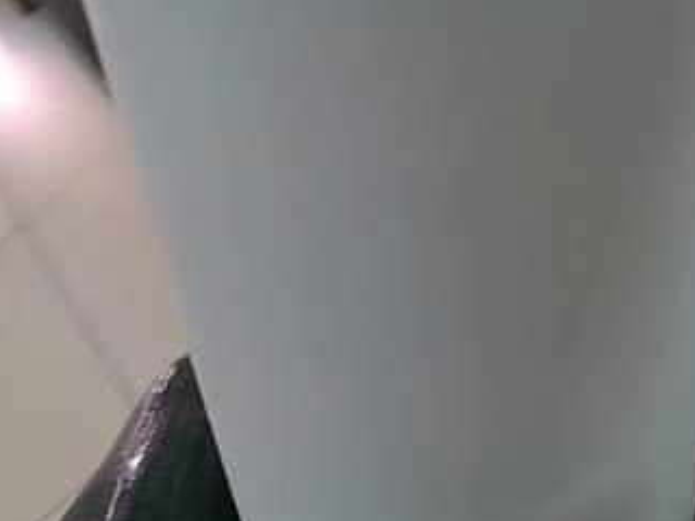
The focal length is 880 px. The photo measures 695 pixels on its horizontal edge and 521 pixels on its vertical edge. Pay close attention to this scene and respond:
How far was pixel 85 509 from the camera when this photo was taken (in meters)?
0.064

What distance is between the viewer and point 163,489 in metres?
0.063

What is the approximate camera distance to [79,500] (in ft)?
0.217

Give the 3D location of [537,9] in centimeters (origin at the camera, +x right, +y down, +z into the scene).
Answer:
(1.1, -1.4, 4.9)

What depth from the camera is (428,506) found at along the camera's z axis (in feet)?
0.184

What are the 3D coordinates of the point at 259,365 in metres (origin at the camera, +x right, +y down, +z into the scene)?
(-0.006, 0.007, 0.056)

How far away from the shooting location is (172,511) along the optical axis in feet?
0.202

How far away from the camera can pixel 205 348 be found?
0.194 ft

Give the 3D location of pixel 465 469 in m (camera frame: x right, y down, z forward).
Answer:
(0.007, 0.013, 0.055)

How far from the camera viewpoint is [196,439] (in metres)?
0.067

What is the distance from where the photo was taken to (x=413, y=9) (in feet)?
0.160

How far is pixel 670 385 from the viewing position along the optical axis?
0.182 feet
